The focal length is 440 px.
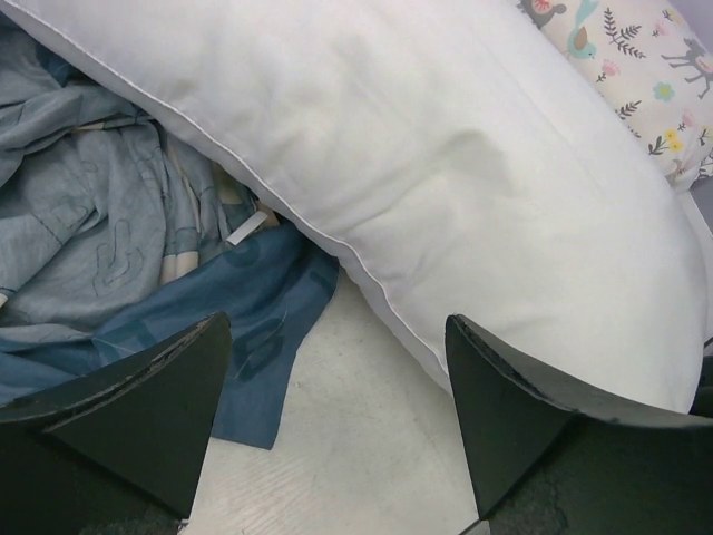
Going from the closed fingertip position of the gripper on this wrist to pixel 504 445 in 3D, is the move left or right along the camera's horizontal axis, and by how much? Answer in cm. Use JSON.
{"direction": "right", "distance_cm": 3.7}

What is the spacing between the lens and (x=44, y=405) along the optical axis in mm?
72

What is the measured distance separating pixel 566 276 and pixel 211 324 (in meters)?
0.206

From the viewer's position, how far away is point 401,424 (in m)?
0.395

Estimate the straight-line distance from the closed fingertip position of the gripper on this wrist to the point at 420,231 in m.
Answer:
0.127

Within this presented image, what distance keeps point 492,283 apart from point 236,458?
23.7cm

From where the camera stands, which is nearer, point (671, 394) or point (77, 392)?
point (77, 392)

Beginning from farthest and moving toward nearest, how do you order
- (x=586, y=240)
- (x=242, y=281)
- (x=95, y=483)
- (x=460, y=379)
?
(x=242, y=281) > (x=586, y=240) > (x=460, y=379) > (x=95, y=483)

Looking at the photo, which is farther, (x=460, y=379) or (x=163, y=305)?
(x=163, y=305)

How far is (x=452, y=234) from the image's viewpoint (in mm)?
257

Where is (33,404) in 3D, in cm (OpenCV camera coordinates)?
(-5.4, 2.3, 7.3)

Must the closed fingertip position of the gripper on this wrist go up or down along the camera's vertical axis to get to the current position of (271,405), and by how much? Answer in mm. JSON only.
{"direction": "down", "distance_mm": 93}

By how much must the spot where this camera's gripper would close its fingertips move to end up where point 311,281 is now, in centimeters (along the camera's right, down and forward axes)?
(-3.0, -0.7, 21.9)

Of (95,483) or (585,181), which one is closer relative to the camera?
(95,483)

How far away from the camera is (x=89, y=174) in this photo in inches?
13.38

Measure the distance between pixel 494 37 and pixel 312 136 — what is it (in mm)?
133

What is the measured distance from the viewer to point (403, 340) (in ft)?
1.030

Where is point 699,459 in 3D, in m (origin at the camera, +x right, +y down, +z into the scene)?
(0.035, 0.019, 0.044)

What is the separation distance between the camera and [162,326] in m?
0.304

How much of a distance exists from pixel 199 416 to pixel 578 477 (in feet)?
0.314

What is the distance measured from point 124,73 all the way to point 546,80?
0.872ft

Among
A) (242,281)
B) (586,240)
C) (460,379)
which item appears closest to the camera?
(460,379)

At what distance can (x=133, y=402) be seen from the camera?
84 millimetres

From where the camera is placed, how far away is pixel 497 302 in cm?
25.9

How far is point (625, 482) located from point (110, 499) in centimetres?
8.2

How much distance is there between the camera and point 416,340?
301mm

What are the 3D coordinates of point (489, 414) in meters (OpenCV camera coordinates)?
(0.032, 0.033, 0.101)
